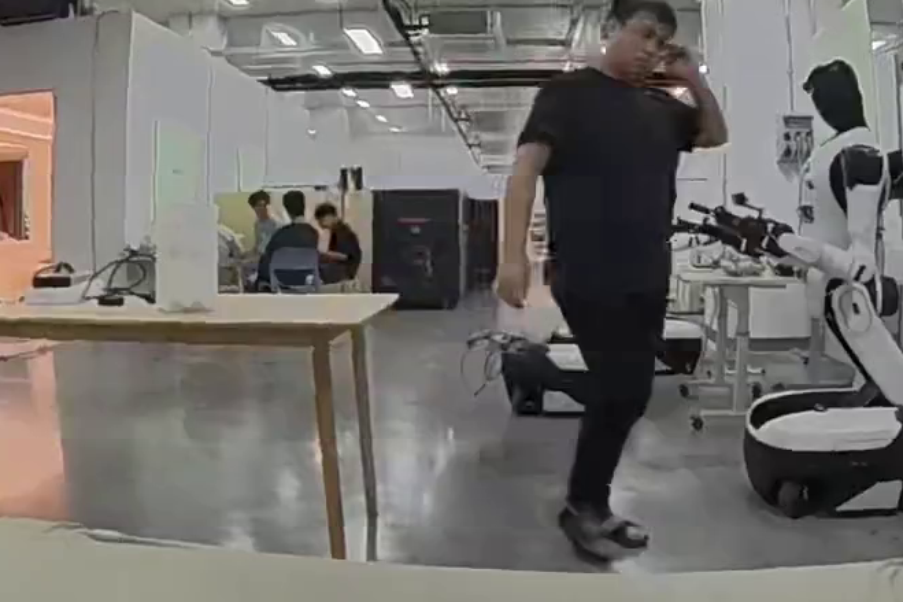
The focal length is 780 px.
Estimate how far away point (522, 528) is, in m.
2.478
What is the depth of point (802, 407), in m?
2.610
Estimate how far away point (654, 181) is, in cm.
225.5
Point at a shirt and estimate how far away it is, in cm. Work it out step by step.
Pixel: (620, 135)
Endpoints: (577, 296), (619, 78)
Apparent span = sqrt((619 - 577)^2 + (296 - 78)^2) = 222 px
Physical span: about 65.0 cm
Distance from the camera = focal length * physical span / apparent span = 780 * 65.0 / 222 = 228.4 cm
